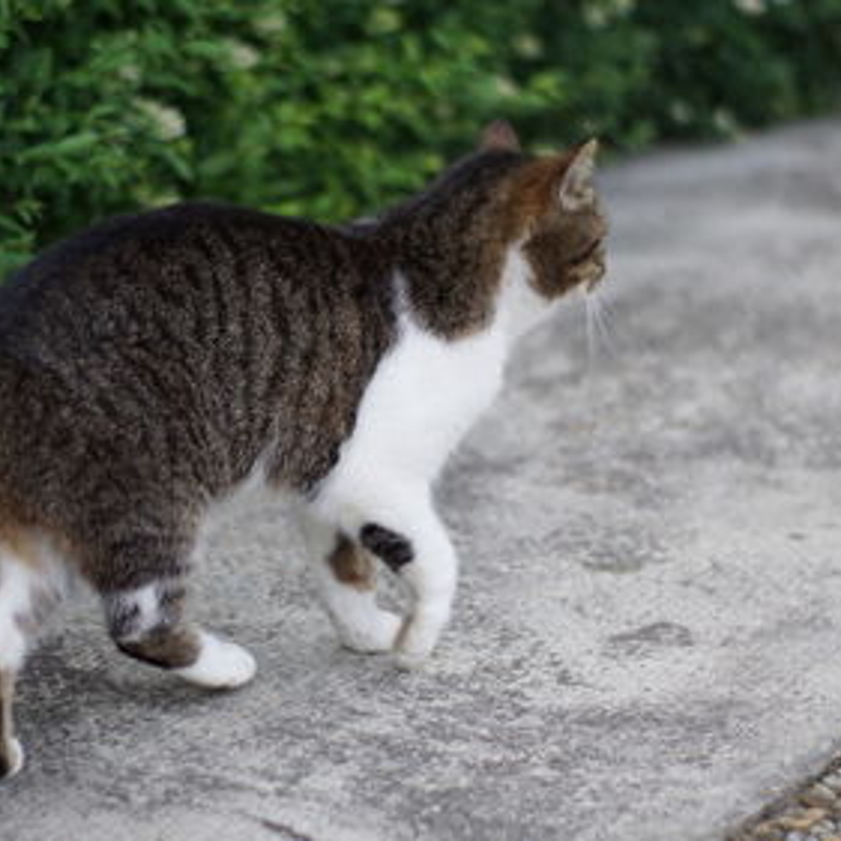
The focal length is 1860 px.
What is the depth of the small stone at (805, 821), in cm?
308.2
